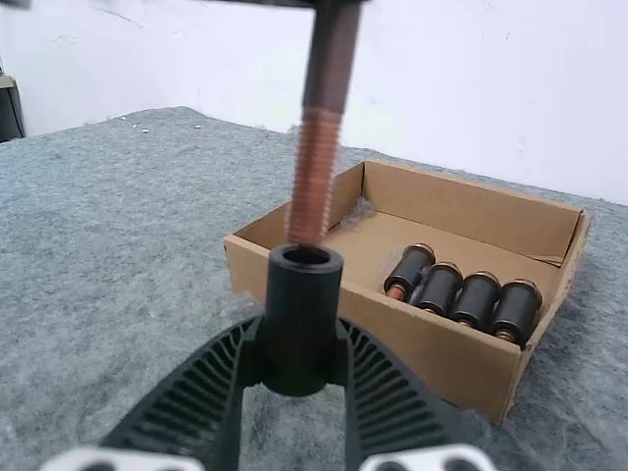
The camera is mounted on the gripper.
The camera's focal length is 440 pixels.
pixel (313, 223) vs pixel (533, 34) nearer camera - Pixel (313, 223).
deeper of pixel (114, 65) and pixel (476, 171) - Pixel (114, 65).
distance between pixel (533, 34) and pixel (594, 112) - 8.1 centimetres.
pixel (133, 451) depth (from camera) - 6.9 centimetres.
pixel (114, 65) ↔ pixel (531, 298) distance - 74.0 centimetres.
